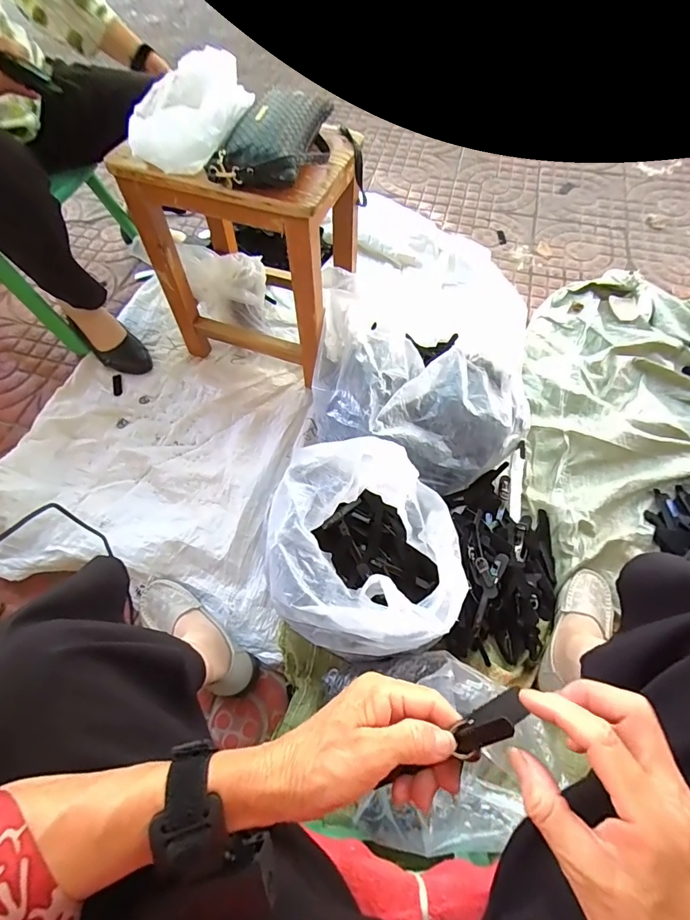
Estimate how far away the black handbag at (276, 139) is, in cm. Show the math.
Edge pixels: (209, 159), (327, 159)
Physical span ~ 16.2 cm
Span in the image = 327 - 209 = 118 px
Focal length ~ 420 px
Distance = focal length * physical span / span in the image = 420 * 16.2 / 118 = 57.7 cm
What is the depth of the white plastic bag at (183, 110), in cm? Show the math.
Edge pixels: (231, 54), (148, 163)
Physical span ~ 19.2 cm
Span in the image = sqrt((231 - 148)**2 + (163 - 54)**2) = 137 px
Distance = focal length * physical span / span in the image = 420 * 19.2 / 137 = 58.9 cm
